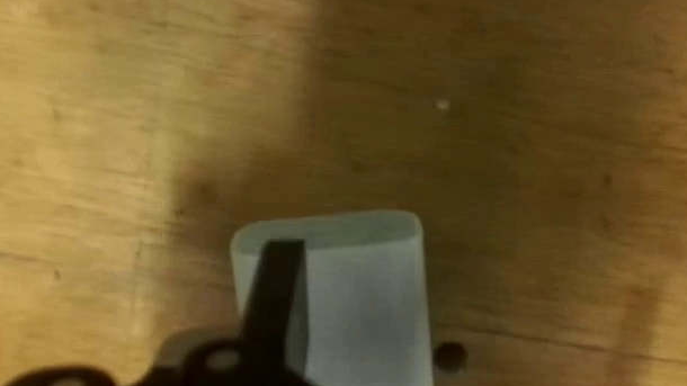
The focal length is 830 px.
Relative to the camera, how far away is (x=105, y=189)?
0.200 metres

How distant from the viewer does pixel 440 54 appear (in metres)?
0.192

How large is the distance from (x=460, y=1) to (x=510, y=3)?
12 millimetres

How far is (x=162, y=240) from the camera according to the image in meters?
0.203

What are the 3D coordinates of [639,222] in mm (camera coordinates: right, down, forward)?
(73, 7, 201)

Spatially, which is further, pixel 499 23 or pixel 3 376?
pixel 3 376

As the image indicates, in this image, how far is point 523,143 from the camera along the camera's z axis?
19.6 cm

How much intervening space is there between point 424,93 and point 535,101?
2.7cm

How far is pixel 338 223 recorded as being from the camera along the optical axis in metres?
0.192

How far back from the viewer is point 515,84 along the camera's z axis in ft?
0.634

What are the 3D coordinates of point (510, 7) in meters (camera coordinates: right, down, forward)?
(0.038, -0.042, 0.189)

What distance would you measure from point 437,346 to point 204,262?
0.204ft

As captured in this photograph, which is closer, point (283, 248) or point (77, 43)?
point (283, 248)

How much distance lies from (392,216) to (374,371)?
0.037 m

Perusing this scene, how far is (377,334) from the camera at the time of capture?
0.572ft

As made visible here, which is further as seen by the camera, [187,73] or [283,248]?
[187,73]

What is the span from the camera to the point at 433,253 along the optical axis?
0.203 m

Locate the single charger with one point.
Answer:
[368,320]
